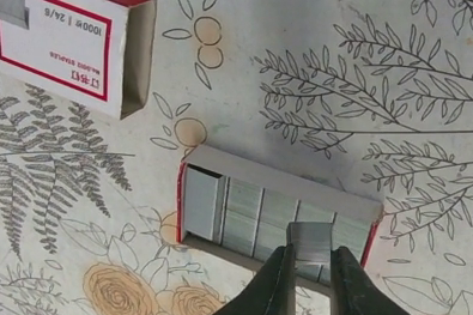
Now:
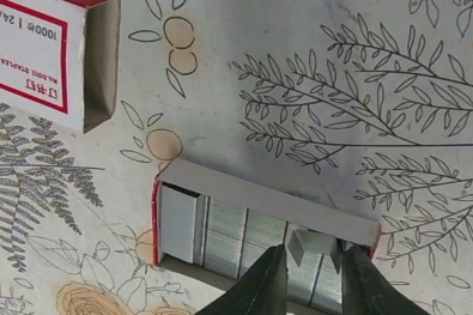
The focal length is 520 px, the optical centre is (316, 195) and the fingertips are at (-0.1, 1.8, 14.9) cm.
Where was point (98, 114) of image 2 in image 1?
[132, 103]
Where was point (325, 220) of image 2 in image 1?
[334, 202]
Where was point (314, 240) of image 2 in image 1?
[324, 219]
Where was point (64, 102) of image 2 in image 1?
[104, 91]
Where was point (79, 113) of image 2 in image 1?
[117, 100]
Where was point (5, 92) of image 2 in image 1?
[52, 82]
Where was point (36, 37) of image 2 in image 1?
[83, 33]
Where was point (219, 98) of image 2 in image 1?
[242, 89]
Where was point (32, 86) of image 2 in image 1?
[77, 77]
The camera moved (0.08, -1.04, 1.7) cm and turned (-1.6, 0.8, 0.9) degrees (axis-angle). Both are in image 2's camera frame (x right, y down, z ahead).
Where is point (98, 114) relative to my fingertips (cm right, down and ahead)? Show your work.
Match in image 1: (132, 103)
Lens distortion: small
Without the rotation = (132, 103) rotated by (1.6, -0.8, -0.9) degrees = (121, 90)
Disparity in y = 90 − 114 = -24 px
Pixels from centre = 90 − 195 = -105 px
Depth = (focal length × move down − pixels from centre × move ahead) / disparity = (520 × (-1.04) − (-105) × 1.7) / (-24) = (-540.8 − (-178.5)) / (-24) = -362.3 / (-24) = 15.1 cm
Right of the camera = (x − centre x) × depth / focal length = (98 − 316) × 15.1 / 520 = -6.3 cm
Down from the camera = (y − centre y) × depth / focal length = (114 − 195) × 15.1 / 520 = -2.4 cm
From the fingertips = (right, down, depth) − fingertips = (-6.3, -2.4, 15.1) − (-0.1, 1.8, 14.9) = (-6.2, -4.2, 0.2) cm
Would closing now pinch that exact spot? no
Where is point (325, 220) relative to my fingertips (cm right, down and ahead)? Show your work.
Match in image 1: (334, 202)
Lens distortion: small
Without the rotation = (334, 202) rotated by (1.6, -0.8, -0.9) degrees = (327, 187)
Disparity in y = 187 − 220 = -33 px
Pixels from centre = 187 − 195 = -8 px
Depth = (focal length × move down − pixels from centre × move ahead) / disparity = (520 × (-1.04) − (-8) × 1.7) / (-33) = (-540.8 − (-13.6)) / (-33) = -527.2 / (-33) = 16.0 cm
Right of the camera = (x − centre x) × depth / focal length = (325 − 316) × 16.0 / 520 = 0.3 cm
Down from the camera = (y − centre y) × depth / focal length = (220 − 195) × 16.0 / 520 = 0.8 cm
From the fingertips = (right, down, depth) − fingertips = (0.3, 0.8, 16.0) − (-0.1, 1.8, 14.9) = (0.4, -1.0, 1.1) cm
Would closing now pinch that exact spot? maybe
